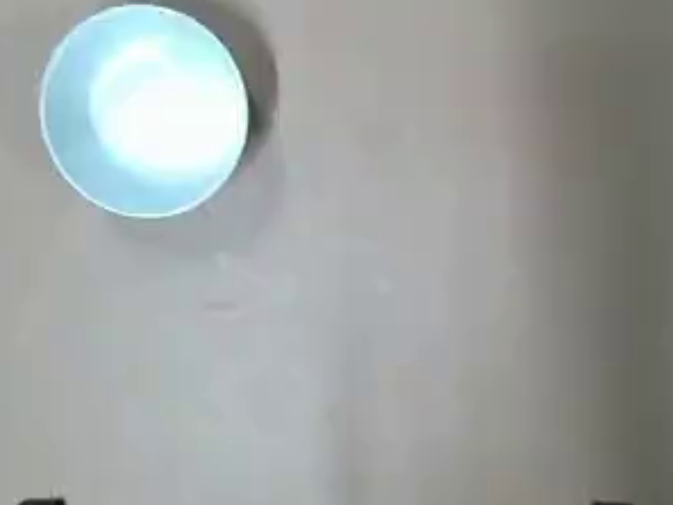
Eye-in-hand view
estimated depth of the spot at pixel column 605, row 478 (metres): 0.554
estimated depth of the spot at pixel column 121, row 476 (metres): 0.590
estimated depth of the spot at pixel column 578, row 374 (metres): 0.545
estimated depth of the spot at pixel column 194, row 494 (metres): 0.587
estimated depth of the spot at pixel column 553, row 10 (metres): 0.511
